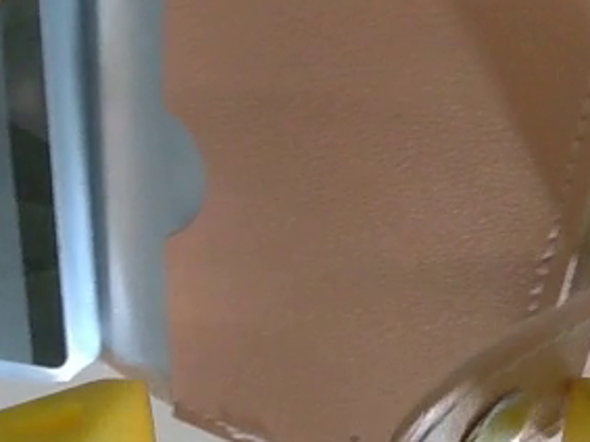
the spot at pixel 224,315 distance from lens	13.2 cm
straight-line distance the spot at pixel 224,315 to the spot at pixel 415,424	4.9 cm
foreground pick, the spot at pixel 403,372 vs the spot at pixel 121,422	The spot at pixel 121,422
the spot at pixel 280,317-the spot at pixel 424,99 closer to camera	The spot at pixel 424,99
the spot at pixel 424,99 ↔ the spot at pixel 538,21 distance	1.8 cm
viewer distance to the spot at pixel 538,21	9.5 cm
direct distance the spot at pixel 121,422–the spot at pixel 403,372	5.4 cm
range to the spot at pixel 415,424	9.0 cm
